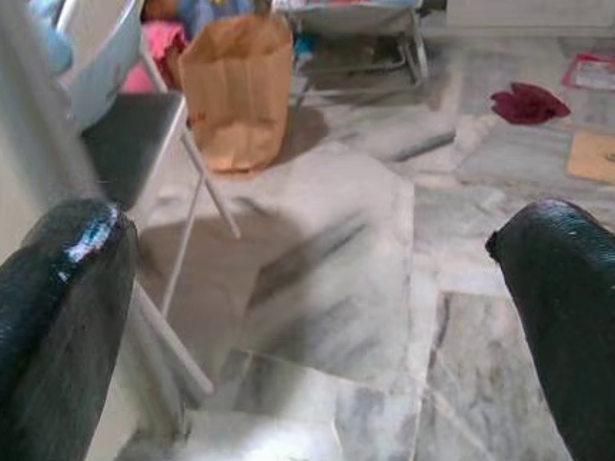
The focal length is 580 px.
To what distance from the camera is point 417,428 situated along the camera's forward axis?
0.962 metres

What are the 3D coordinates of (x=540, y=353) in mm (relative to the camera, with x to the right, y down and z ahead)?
(36, 19, 92)

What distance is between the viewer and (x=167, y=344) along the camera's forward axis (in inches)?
36.29

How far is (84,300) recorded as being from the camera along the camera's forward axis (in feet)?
0.236

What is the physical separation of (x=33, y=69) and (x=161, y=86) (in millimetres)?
648

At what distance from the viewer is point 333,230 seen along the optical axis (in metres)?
1.338

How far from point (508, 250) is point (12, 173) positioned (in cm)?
45.4

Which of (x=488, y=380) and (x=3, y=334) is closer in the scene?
(x=3, y=334)

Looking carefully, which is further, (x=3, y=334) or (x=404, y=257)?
(x=404, y=257)

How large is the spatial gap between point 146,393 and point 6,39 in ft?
1.786

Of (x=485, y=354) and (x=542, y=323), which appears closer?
(x=542, y=323)

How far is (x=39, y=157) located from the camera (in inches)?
18.50

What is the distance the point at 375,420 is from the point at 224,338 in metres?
0.323

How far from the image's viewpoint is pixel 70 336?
0.225 feet

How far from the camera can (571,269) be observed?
3.28 inches

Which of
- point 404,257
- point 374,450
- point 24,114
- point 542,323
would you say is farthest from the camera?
point 404,257

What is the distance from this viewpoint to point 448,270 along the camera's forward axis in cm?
121.9

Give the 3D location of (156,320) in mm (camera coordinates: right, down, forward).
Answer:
(-233, 137, 888)

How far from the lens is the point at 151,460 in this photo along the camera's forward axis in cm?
94.6

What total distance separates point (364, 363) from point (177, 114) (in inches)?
21.83

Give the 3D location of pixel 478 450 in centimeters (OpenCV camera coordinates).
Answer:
(26.4, 33.9, 93.1)

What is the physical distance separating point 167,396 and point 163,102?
50.5cm

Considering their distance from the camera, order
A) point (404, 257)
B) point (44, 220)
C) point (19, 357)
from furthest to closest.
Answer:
1. point (404, 257)
2. point (44, 220)
3. point (19, 357)
